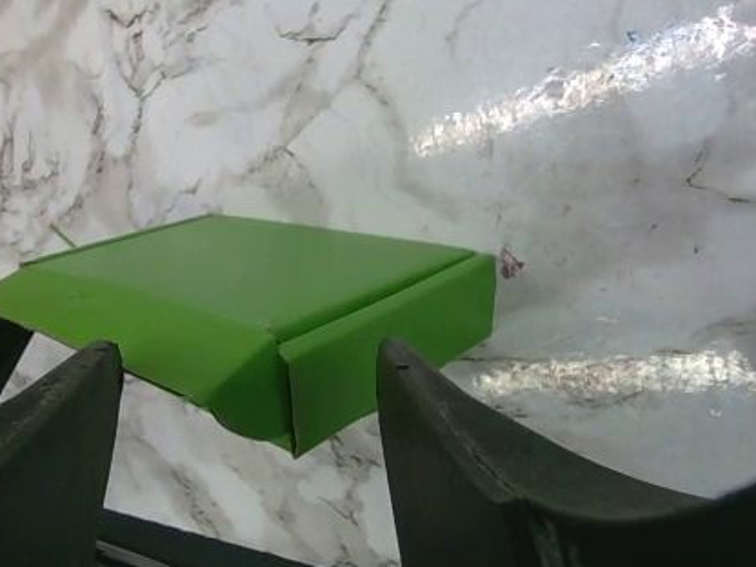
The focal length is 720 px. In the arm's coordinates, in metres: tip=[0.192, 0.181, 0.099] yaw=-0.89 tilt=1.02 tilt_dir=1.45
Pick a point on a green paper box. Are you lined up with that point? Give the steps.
Green paper box: at (253, 317)
Spot straight below the gripper: (246, 359)
Gap right in the image ≈ -0.008 m
Gap up in the image ≈ 0.006 m
Image right, in the arm's axes = (cos(yaw), sin(yaw)) = (cos(-0.89), sin(-0.89)) = (0.629, -0.777)
Image up, in the arm's axes = (-sin(yaw), cos(yaw)) = (0.777, 0.629)
Move = gap right × image right + gap up × image up = -0.008 × (0.629, -0.777) + 0.006 × (0.777, 0.629) = (0.000, 0.010) m
Target = tip + move = (0.192, 0.181) + (0.000, 0.010) = (0.192, 0.191) m
Distance to move = √(0.000² + 0.010²) = 0.010 m
Lined up (within 0.02 m)? 0.010 < 0.02, so yes
